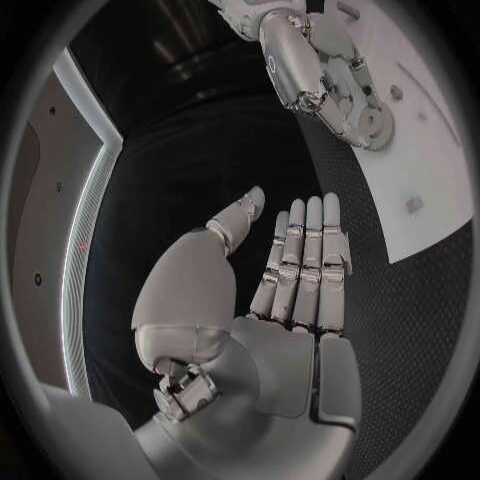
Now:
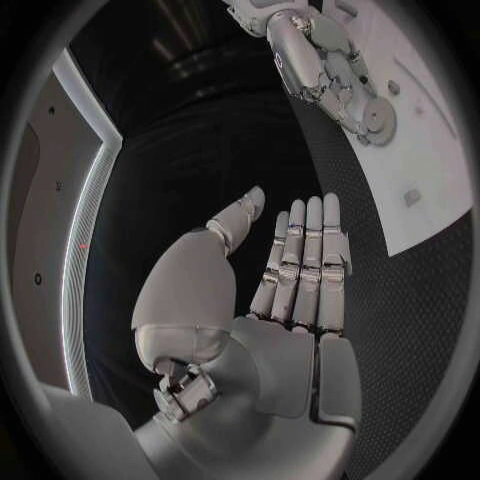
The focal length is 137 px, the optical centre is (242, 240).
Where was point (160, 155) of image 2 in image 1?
[161, 156]
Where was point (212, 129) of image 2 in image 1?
[213, 130]
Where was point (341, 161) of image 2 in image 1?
[341, 162]
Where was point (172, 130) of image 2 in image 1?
[173, 131]
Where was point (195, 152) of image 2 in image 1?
[196, 153]
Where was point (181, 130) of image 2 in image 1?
[182, 131]
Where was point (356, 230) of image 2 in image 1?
[356, 230]
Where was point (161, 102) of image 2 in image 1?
[162, 103]
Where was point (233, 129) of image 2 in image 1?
[234, 131]
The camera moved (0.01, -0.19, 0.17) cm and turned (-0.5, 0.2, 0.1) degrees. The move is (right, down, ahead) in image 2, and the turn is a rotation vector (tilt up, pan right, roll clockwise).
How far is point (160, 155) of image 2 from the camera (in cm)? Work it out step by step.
In image 1: (161, 156)
Lens distortion: too large to triangulate
Depth ≈ 91.7 cm
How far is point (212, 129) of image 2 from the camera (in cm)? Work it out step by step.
In image 1: (213, 130)
Lens distortion: too large to triangulate
Depth ≈ 88.4 cm
